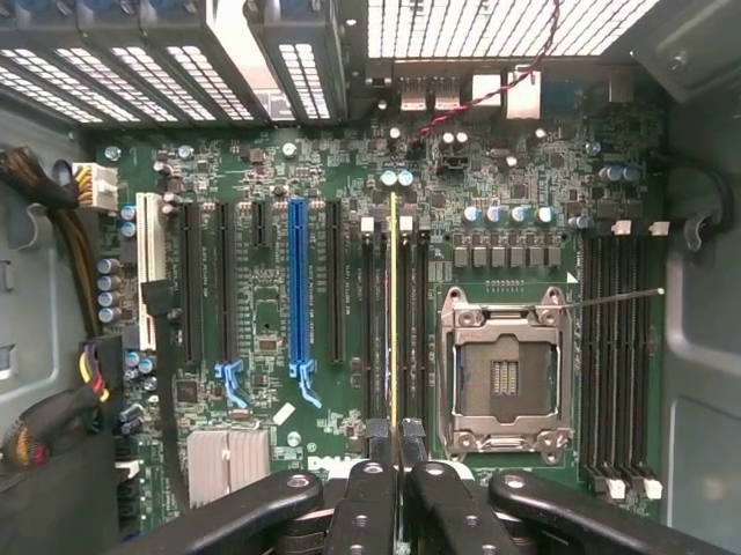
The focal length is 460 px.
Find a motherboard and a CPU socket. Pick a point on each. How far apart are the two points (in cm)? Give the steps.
Motherboard: pixel (372, 271), depth ≈ 25.5 cm
CPU socket: pixel (505, 355), depth ≈ 25.7 cm
Gap in the image plane ≈ 8.9 cm
Depth gap = 25.7 - 25.5 = 0.2 cm
Distance = √(gap in the image plane² + depth gap²) = √(8.9² + 0.2²) = 8.9 cm
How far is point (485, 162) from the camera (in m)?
0.256
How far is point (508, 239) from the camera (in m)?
0.257
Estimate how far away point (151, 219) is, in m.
0.244
